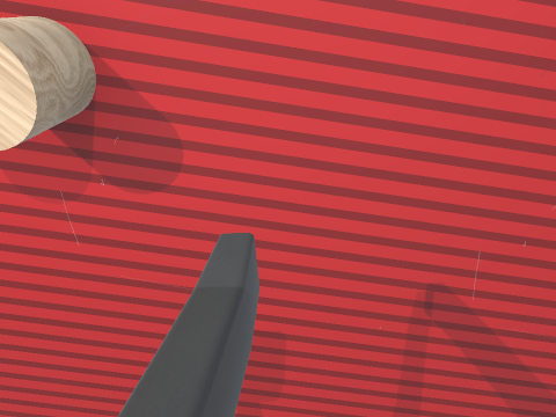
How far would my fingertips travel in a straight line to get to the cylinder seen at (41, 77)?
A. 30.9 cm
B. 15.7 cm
B.
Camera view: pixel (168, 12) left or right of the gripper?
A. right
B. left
B.
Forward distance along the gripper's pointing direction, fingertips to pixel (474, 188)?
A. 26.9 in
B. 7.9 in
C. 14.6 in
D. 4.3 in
D.
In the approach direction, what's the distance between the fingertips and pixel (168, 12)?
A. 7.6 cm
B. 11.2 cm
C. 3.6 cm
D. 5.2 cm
B.
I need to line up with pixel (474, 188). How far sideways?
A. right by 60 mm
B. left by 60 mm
A.
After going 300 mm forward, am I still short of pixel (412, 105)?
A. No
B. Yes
A.
